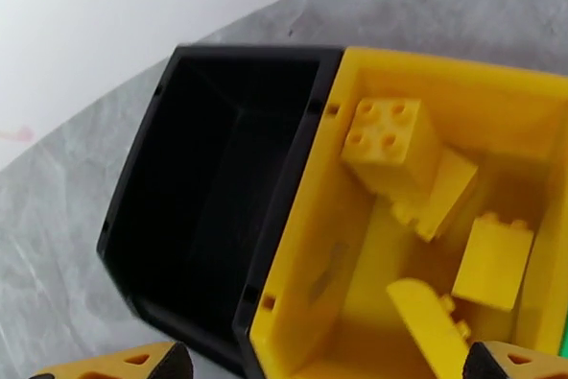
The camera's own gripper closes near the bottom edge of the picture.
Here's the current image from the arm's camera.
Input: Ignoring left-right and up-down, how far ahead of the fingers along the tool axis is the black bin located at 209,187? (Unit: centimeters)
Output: 19.0 cm
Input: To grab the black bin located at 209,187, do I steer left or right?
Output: Left
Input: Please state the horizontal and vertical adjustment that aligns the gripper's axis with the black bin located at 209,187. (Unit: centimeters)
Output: Left 8.5 cm, down 6.1 cm
